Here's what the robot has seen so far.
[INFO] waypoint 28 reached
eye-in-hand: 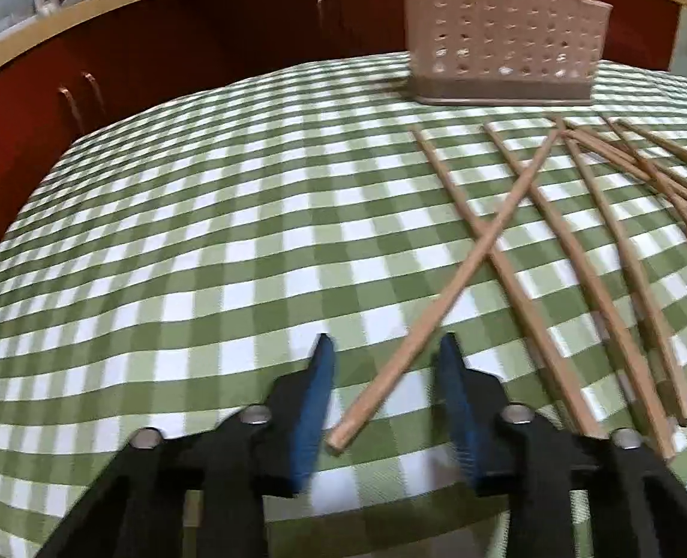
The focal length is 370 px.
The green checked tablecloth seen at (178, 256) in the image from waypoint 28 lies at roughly 17.9cm from the camera.
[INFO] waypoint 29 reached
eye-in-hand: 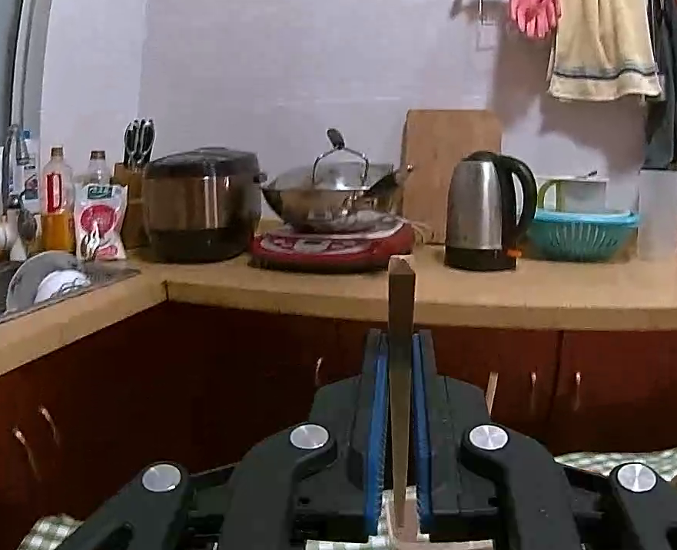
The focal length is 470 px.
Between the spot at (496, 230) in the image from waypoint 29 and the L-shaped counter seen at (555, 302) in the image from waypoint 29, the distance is 23.5cm.
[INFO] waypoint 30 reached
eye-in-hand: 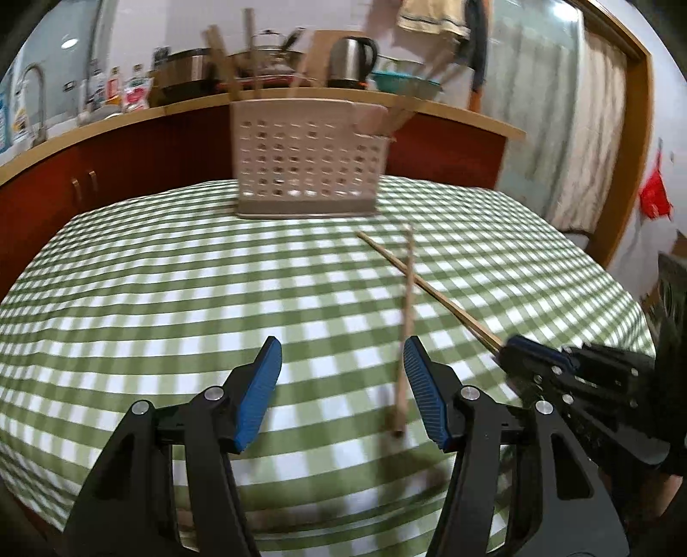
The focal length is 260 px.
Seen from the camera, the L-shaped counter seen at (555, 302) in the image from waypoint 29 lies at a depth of 69.0cm.
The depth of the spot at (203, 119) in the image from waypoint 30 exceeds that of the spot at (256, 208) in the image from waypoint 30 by 33.8cm.
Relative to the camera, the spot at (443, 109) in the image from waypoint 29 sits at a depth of 118.0cm.
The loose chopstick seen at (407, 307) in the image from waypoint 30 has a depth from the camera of 20.0cm.
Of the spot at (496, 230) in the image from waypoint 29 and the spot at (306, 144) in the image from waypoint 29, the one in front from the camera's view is the spot at (496, 230) in the image from waypoint 29.
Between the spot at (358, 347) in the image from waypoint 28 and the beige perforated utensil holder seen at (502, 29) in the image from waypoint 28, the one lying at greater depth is the beige perforated utensil holder seen at (502, 29) in the image from waypoint 28.
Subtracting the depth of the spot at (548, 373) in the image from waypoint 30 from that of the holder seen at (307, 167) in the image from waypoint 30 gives 16.4cm.
